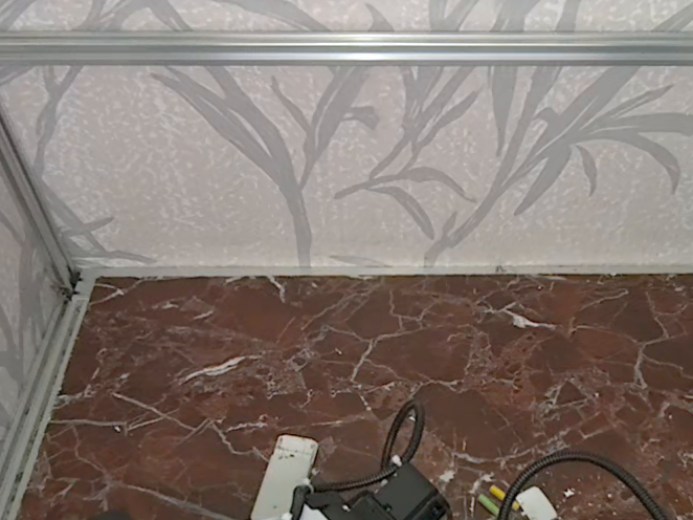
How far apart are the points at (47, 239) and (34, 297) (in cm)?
9.5
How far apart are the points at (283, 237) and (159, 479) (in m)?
0.437
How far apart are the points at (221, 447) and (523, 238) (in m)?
0.579
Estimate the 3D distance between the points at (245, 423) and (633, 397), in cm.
54.9
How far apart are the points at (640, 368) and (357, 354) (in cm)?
41.6
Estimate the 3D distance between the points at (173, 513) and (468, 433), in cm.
40.2
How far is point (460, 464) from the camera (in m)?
1.027
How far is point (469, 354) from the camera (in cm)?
114.3
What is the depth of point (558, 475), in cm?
101.3
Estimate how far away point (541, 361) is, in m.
1.142
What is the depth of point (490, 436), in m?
1.059
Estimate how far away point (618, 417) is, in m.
1.075
